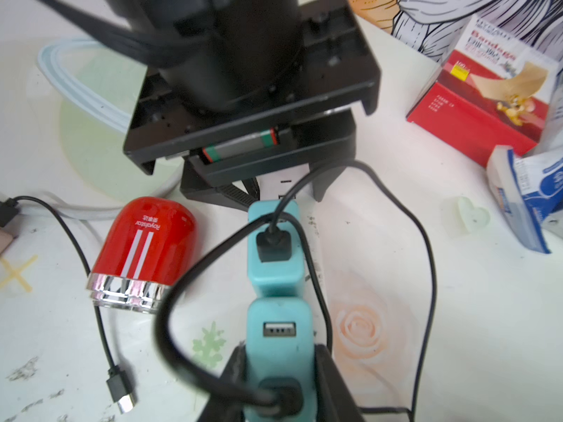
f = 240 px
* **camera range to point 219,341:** 16 centimeters.
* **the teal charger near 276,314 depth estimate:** 9 centimeters.
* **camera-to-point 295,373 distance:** 8 centimeters.
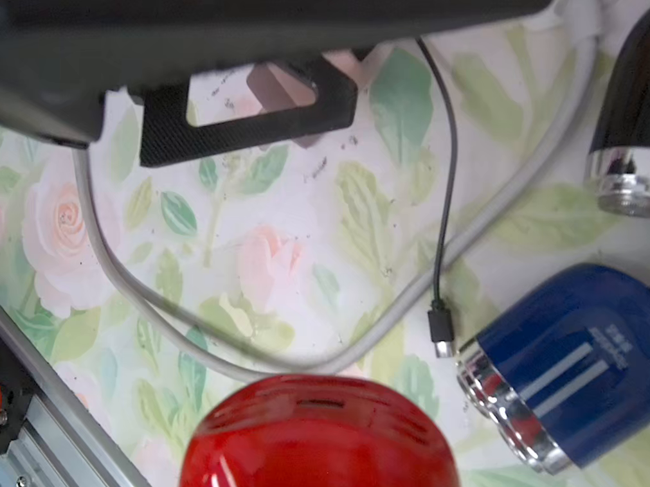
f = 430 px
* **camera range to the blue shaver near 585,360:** 15 centimeters.
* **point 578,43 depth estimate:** 18 centimeters.
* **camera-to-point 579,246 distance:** 18 centimeters.
